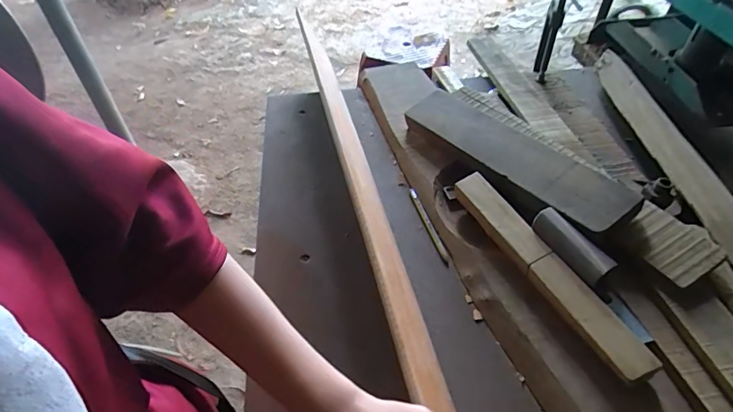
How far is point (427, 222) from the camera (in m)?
0.628
